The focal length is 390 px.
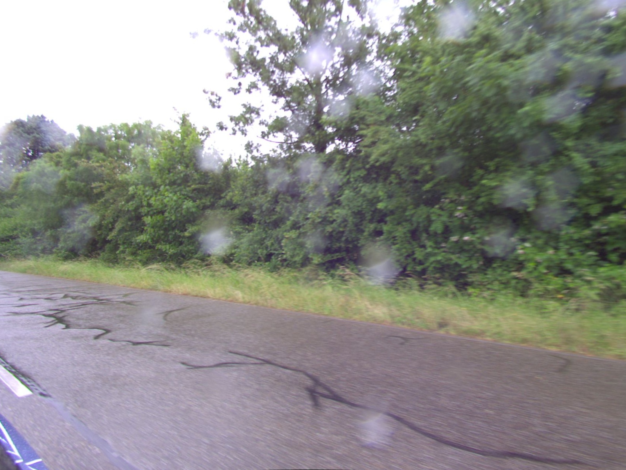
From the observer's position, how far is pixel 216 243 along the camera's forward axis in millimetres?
14217

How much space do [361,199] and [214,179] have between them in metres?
7.11

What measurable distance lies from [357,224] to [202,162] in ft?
24.9

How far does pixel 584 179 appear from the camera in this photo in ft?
23.9

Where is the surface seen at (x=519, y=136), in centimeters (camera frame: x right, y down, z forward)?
(352, -163, 668)

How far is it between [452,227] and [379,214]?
194 centimetres

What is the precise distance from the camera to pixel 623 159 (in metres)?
6.41

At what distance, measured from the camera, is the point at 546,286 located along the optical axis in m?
7.04

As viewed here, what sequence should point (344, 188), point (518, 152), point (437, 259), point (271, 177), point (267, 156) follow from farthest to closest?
point (267, 156), point (271, 177), point (344, 188), point (437, 259), point (518, 152)

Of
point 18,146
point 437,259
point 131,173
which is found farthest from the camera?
point 18,146

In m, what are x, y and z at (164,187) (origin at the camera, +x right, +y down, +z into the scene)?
(-6.75, -2.13, 17.75)

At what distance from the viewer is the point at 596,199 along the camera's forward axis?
686 cm

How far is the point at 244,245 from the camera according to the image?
1345 centimetres

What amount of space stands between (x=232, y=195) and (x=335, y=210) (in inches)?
181

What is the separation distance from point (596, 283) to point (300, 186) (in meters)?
8.55

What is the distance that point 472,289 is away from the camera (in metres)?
8.56

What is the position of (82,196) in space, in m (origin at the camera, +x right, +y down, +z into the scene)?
(-12.43, -2.03, 21.01)

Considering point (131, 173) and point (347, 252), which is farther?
point (131, 173)

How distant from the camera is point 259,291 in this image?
30.4 feet

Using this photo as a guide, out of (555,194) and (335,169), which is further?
(335,169)

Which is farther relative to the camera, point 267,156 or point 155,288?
point 267,156

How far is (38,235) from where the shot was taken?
21176mm

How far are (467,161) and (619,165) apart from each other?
253 cm
